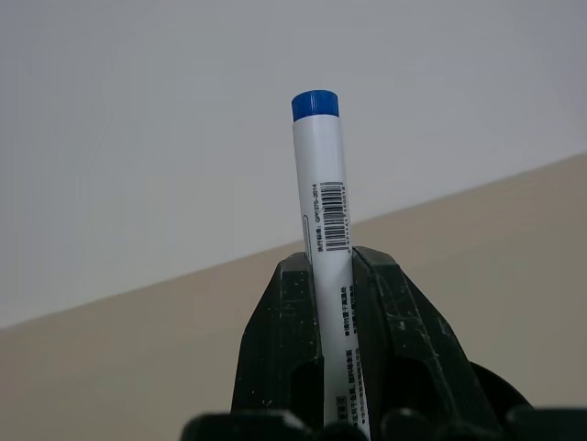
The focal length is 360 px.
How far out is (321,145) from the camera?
0.300 ft

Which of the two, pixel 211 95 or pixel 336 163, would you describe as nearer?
pixel 336 163

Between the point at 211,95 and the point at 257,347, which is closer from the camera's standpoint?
the point at 257,347

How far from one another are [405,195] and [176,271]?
43.7 centimetres

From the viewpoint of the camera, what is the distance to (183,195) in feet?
1.895

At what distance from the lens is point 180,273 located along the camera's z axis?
61.9 centimetres

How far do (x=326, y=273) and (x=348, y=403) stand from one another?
3.2cm

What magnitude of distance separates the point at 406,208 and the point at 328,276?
61.8 cm

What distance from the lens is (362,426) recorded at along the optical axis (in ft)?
0.287

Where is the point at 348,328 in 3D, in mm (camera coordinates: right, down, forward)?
(14, 26, 89)

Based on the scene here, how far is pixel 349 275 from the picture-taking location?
90 millimetres

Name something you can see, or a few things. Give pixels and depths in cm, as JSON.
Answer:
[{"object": "blue-capped marker", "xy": [323, 184], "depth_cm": 9.1}]

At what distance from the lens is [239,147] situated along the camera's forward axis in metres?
0.573

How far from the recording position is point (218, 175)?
58.0cm

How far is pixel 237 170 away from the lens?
0.584m

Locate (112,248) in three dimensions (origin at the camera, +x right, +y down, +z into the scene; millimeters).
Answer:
(-293, 42, 580)

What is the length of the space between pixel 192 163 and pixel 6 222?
0.288m

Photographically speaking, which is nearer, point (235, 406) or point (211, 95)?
point (235, 406)
